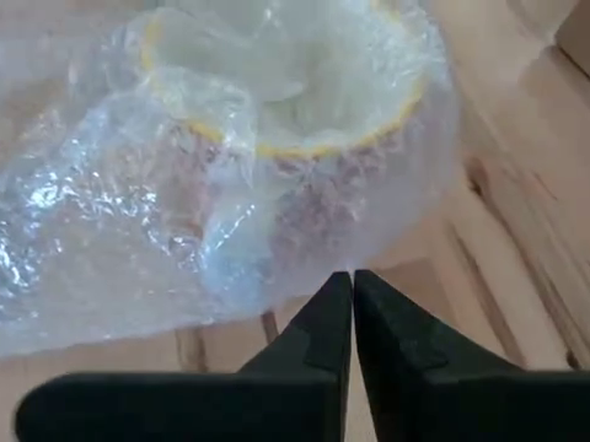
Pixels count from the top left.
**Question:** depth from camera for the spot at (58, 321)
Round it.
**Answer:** 7in

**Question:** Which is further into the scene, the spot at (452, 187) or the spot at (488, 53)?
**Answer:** the spot at (488, 53)

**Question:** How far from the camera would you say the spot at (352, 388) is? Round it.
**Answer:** 7in

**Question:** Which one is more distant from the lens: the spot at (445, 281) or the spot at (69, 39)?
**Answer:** the spot at (69, 39)

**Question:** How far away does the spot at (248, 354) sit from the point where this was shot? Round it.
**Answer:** 7in

